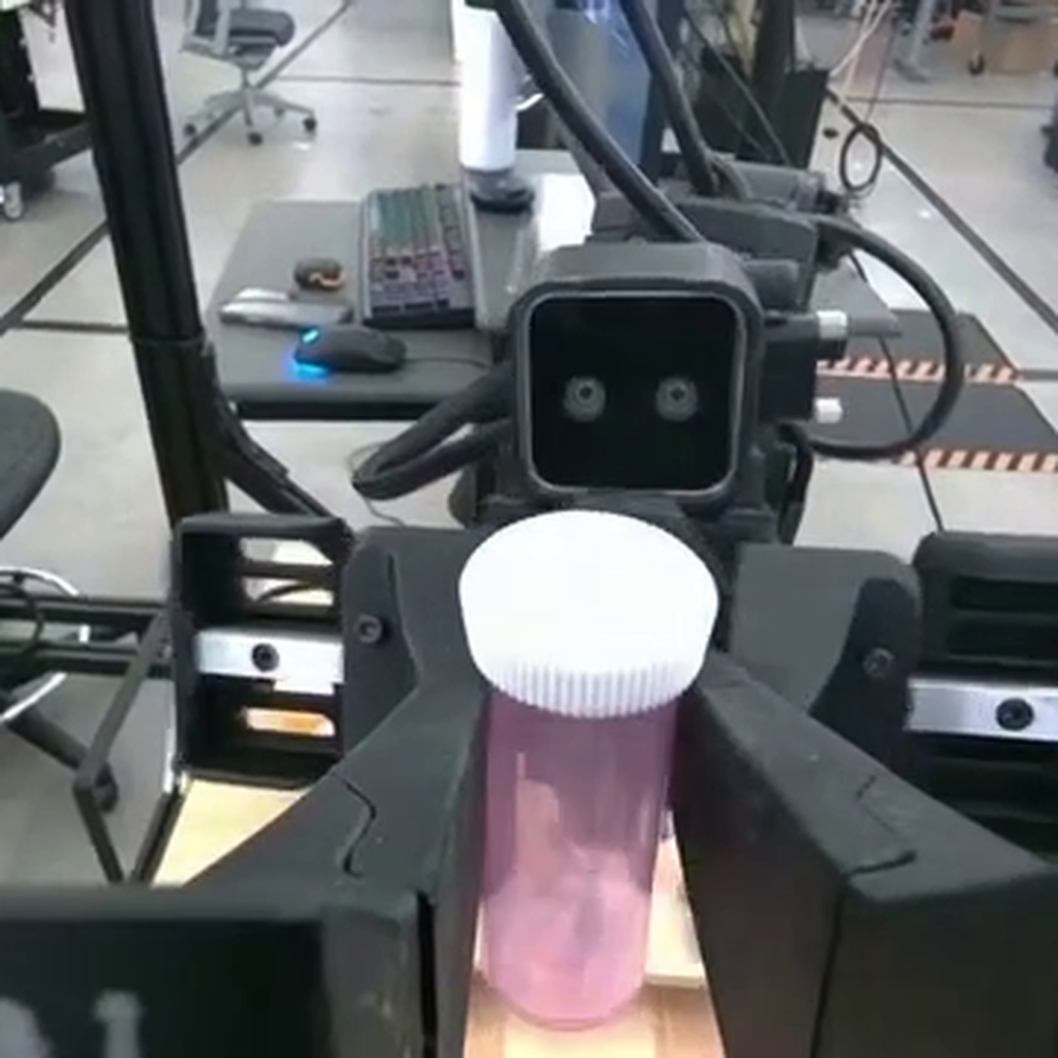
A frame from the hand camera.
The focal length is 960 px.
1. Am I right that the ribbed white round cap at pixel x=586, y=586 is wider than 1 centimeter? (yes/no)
Yes.
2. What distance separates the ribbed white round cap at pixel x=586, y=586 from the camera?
Roughly 0.094 meters.
